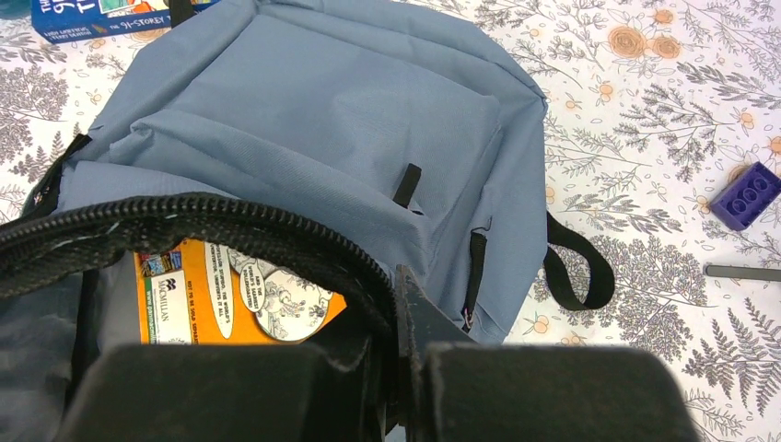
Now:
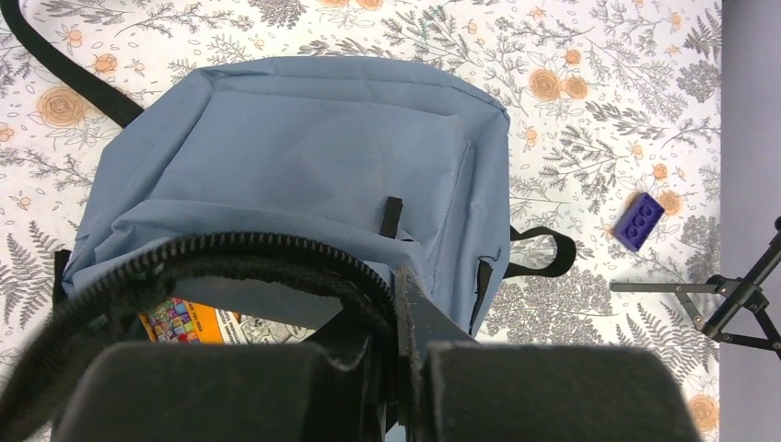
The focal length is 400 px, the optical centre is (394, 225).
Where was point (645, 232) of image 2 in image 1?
[756, 208]
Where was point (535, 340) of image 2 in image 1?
[596, 317]
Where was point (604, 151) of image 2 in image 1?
[700, 115]
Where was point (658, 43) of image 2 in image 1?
[775, 9]
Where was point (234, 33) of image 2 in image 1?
out of view
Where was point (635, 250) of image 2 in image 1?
[741, 230]
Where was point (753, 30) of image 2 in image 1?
out of view
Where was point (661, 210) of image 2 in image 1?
[778, 187]
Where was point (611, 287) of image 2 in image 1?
[707, 271]
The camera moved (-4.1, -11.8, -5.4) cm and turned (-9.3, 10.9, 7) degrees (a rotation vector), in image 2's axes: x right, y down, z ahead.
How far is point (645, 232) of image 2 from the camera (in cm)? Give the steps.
Match in image 1: (756, 208)
Lens distortion: small
With the camera's turn undone = (756, 208) rotated by (9.3, -10.9, -7) degrees = (636, 113)
Shift in y = 113 − 232 = -119 px
Pixels from centre = 113 − 225 = -112 px
Depth = (focal length × move down − pixels from centre × move ahead) ÷ shift = (400 × (-11.8) − (-112) × (-5.4)) ÷ (-119) = (-4720 − 604.8) ÷ (-119) = -5324.8 ÷ (-119) = 44.7 cm
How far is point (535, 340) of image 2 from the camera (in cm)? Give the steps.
Match in image 1: (596, 317)
Lens distortion: small
With the camera's turn undone = (596, 317) rotated by (9.3, -10.9, -7) degrees = (510, 228)
Shift in y = 228 − 340 = -112 px
Pixels from centre = 228 − 225 = 3 px
Depth = (focal length × move down − pixels from centre × move ahead) ÷ shift = (400 × (-11.8) − 3 × (-5.4)) ÷ (-112) = (-4720 − (-16.2)) ÷ (-112) = -4703.8 ÷ (-112) = 42.0 cm
